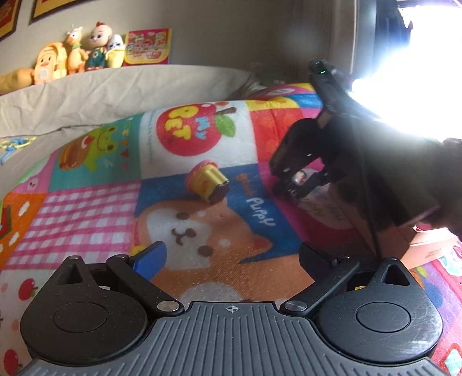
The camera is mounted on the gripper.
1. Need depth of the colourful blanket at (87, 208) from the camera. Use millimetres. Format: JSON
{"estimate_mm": 265}
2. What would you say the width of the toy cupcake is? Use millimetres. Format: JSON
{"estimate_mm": 57}
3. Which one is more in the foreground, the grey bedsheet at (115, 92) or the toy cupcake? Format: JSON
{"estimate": "toy cupcake"}
